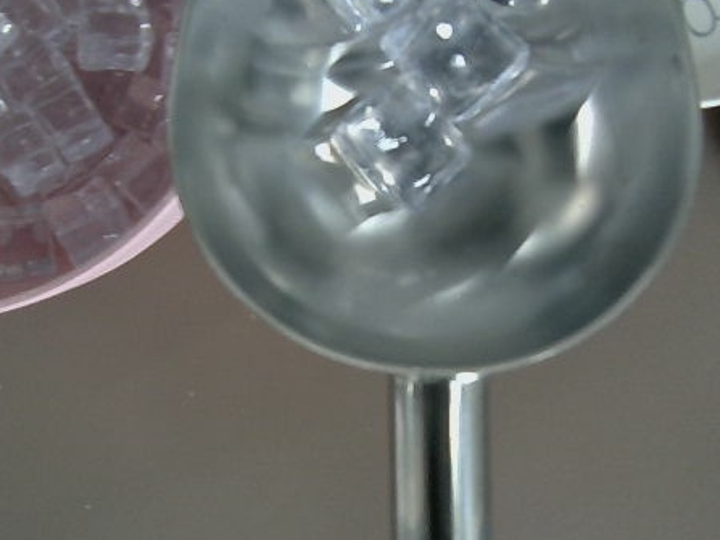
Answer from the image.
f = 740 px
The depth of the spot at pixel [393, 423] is 0.11 m.
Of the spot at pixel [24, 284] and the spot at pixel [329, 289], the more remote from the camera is the spot at pixel [24, 284].
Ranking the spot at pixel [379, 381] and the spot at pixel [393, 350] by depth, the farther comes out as the spot at pixel [379, 381].
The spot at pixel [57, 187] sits 0.29 m from the camera.
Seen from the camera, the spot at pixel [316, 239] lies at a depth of 0.13 m.
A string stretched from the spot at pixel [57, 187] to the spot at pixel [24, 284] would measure 0.04 m.
